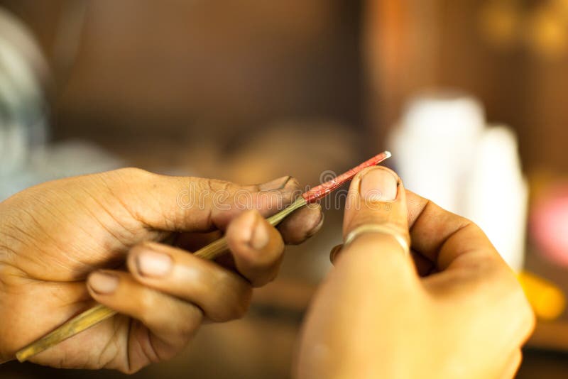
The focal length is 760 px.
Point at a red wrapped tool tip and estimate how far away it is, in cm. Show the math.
Pixel: (341, 179)
Endpoints: (305, 199), (389, 152)
Size in the image = √((389 − 305)² + (199 − 152)²) = 96 px
True size ≈ 3.6 cm
Depth = focal length × true size / size in the image = 760 × 3.6 / 96 = 28.5 cm
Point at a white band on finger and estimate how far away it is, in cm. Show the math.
Pixel: (378, 230)
Endpoints: (351, 231), (406, 239)
Size in the image = √((406 − 351)² + (239 − 231)²) = 56 px
True size ≈ 1.8 cm
Depth = focal length × true size / size in the image = 760 × 1.8 / 56 = 24.4 cm
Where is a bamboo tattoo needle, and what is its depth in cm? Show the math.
Pixel: (203, 253)
Endpoints: (18, 358), (388, 154)
Size in the image = √((388 − 18)² + (358 − 154)²) = 423 px
True size ≈ 15.2 cm
Depth = focal length × true size / size in the image = 760 × 15.2 / 423 = 27.3 cm
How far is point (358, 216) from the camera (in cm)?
25.1
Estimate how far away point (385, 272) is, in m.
0.22
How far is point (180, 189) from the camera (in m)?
0.29
